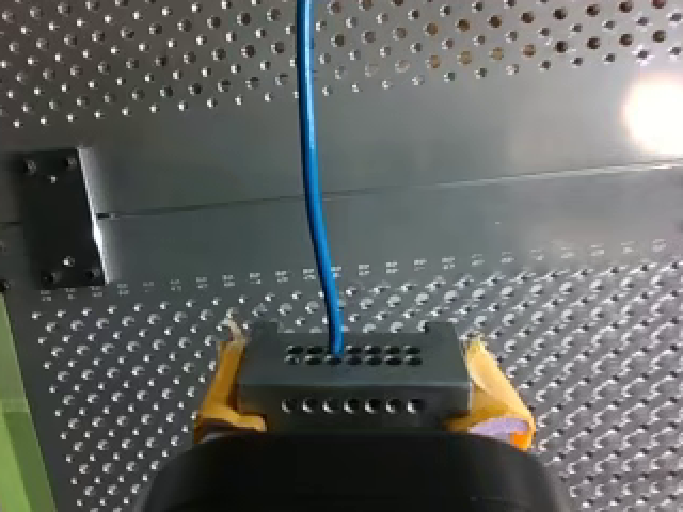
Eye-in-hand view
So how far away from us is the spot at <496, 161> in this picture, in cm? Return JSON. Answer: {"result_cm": 43.3}
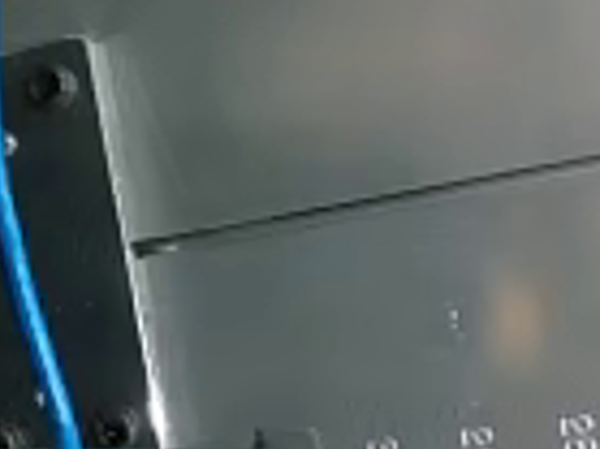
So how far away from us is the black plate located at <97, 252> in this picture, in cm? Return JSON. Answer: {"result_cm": 29.5}
